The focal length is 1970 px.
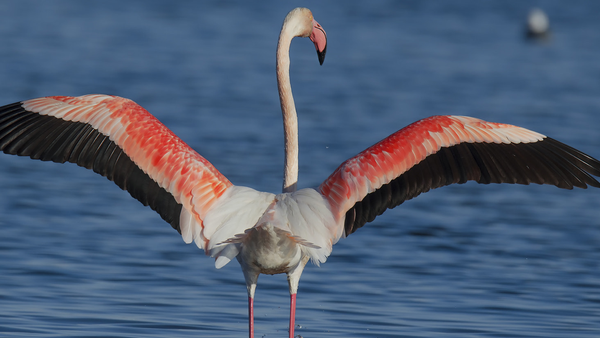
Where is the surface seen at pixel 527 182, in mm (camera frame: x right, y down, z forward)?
(1460, 88, 12642)

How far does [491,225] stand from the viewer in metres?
20.9

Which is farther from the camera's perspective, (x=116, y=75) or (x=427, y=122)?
(x=116, y=75)

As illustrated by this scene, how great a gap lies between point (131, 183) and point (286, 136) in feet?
3.74

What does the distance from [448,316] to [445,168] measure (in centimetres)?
286

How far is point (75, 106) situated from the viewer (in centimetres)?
1257

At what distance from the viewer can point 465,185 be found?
2478 centimetres

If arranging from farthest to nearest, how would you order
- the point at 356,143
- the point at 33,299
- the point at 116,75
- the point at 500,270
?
the point at 116,75, the point at 356,143, the point at 500,270, the point at 33,299

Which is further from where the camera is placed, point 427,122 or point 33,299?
point 33,299

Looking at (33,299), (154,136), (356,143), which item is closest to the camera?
(154,136)

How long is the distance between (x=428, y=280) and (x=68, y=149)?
5.33m

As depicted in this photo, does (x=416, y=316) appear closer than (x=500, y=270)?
Yes

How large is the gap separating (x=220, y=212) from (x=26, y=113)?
1.73m

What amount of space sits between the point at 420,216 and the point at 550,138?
8.80m

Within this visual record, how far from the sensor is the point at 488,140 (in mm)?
12516

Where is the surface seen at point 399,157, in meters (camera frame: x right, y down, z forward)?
(0.62, -0.07, 12.18)

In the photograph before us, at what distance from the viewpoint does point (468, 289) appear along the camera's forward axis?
54.4 ft

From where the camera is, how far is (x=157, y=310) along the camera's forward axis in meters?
14.7

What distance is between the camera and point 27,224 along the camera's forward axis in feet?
62.3

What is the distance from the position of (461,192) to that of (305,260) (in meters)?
11.6

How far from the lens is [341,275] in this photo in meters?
17.3

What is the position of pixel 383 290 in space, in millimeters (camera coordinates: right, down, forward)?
(687, 1005, 16268)

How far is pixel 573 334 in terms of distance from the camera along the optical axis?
1433 cm
